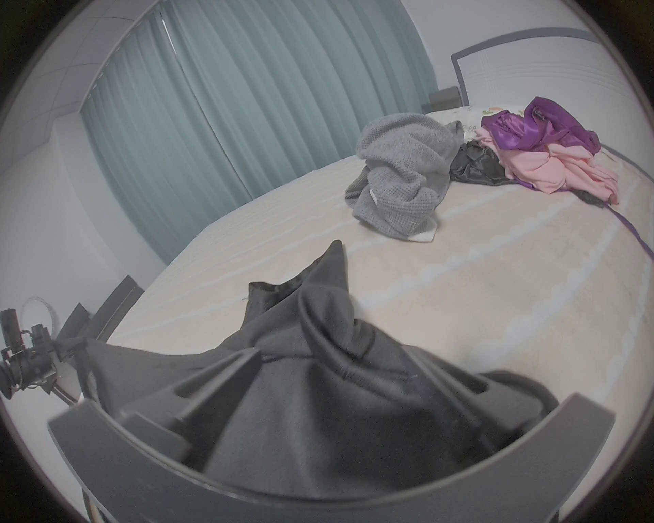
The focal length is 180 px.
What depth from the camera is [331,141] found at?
1122mm

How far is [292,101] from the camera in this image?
3.104 feet

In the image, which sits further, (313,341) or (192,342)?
(192,342)

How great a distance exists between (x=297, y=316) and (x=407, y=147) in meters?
0.222

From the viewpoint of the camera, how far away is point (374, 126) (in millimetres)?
220

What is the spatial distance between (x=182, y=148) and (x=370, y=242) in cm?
178.4

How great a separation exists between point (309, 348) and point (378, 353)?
0.168ft

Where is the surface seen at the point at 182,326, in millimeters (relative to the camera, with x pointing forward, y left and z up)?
(227, 234, -106)

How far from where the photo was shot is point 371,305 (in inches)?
5.45

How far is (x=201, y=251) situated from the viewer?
584 millimetres

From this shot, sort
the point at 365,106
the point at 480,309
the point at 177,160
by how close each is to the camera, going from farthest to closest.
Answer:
the point at 177,160
the point at 365,106
the point at 480,309

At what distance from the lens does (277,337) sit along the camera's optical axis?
0.443ft

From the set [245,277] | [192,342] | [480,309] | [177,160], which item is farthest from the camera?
[177,160]

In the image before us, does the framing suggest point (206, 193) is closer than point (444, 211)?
No

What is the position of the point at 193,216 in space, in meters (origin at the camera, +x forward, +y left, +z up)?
(1.451, 1.296, 0.437)

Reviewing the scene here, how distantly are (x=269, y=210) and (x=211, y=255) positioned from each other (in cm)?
23.8

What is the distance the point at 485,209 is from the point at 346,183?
351 millimetres

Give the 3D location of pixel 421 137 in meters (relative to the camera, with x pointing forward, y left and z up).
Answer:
(0.199, -0.135, 0.174)

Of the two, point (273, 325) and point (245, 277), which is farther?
point (245, 277)

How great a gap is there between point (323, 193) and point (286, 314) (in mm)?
385

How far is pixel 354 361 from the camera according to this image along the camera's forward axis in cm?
10.7

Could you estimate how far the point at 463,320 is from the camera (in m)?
0.096

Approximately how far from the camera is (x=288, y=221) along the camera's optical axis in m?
0.386
